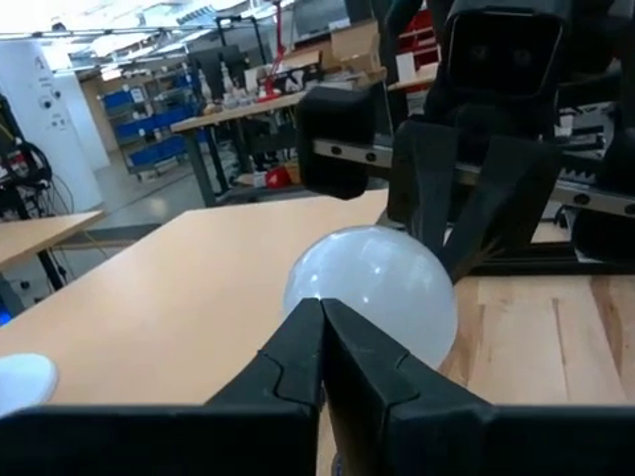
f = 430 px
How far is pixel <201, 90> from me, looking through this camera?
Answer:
2711 millimetres.
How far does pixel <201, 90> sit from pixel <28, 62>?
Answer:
2842 millimetres.
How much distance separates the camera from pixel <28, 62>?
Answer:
4196 millimetres.
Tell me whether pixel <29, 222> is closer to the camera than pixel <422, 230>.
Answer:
No.
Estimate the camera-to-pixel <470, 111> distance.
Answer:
212 millimetres.
